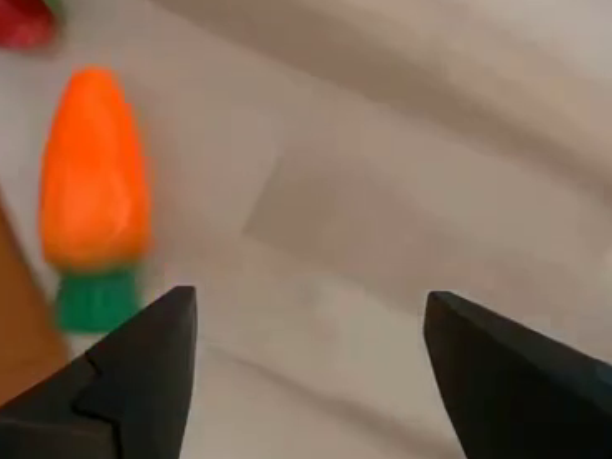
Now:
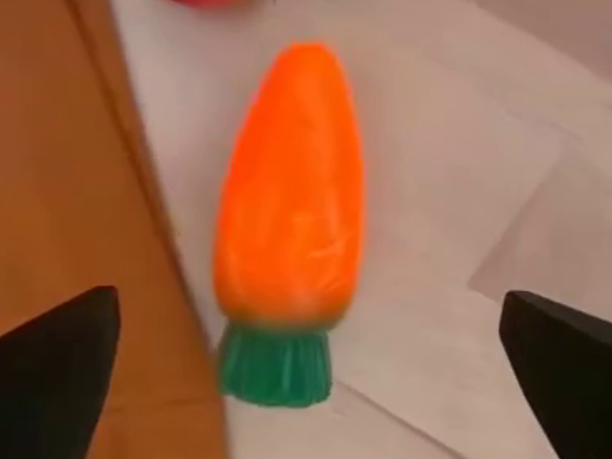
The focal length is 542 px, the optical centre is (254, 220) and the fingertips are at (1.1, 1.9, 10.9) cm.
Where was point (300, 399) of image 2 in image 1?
[112, 323]
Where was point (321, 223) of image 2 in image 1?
[110, 190]
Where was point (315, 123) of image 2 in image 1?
[98, 122]
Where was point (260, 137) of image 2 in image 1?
[60, 135]
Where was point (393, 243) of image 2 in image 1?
[183, 211]
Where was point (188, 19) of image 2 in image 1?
[2, 58]
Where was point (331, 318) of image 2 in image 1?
[129, 259]
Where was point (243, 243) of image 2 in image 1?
[57, 211]
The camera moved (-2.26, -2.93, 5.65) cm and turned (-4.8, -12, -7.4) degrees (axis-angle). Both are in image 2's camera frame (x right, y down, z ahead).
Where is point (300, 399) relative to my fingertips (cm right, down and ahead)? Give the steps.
In image 1: (112, 323)
Lens distortion: small
Without the rotation = (112, 323) rotated by (4.8, 12, 7.4) degrees = (221, 263)
Parallax in y = 263 - 399 = -136 px
Pixels from centre = 263 - 220 = 43 px
Depth = (focal length * move down - pixels from centre * move ahead) / parallax = (542 * (-2.93) - 43 * 5.65) / (-136) = (-1588.06 - 242.95) / (-136) = -1831.01 / (-136) = 13.5 cm
Right of the camera = (x - centre x) * depth / focal length = (300 - 254) * 13.5 / 542 = 1.1 cm
Down from the camera = (y - centre y) * depth / focal length = (399 - 220) * 13.5 / 542 = 4.5 cm
From the fingertips = (right, down, depth) - fingertips = (1.1, 4.5, 13.5) - (1.1, 1.9, 10.9) = (0.0, 2.6, 2.6) cm
Would closing now pinch that exact spot? no
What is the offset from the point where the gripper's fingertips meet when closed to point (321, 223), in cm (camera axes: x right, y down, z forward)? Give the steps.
In image 1: (110, 190)
Lens distortion: small
Without the rotation = (110, 190) rotated by (4.8, 12, 7.4) degrees = (234, 135)
Parallax in y = 135 - 223 = -88 px
Pixels from centre = 135 - 220 = -85 px
Depth = (focal length * move down - pixels from centre * move ahead) / parallax = (542 * (-2.93) - (-85) * 5.65) / (-88) = (-1588.06 - (-480.25)) / (-88) = -1107.81 / (-88) = 12.6 cm
Right of the camera = (x - centre x) * depth / focal length = (321 - 254) * 12.6 / 542 = 1.6 cm
Down from the camera = (y - centre y) * depth / focal length = (223 - 220) * 12.6 / 542 = 0.1 cm
From the fingertips = (right, down, depth) - fingertips = (1.6, 0.1, 12.6) - (1.1, 1.9, 10.9) = (0.5, -1.8, 1.7) cm
Would closing now pinch that exact spot? no
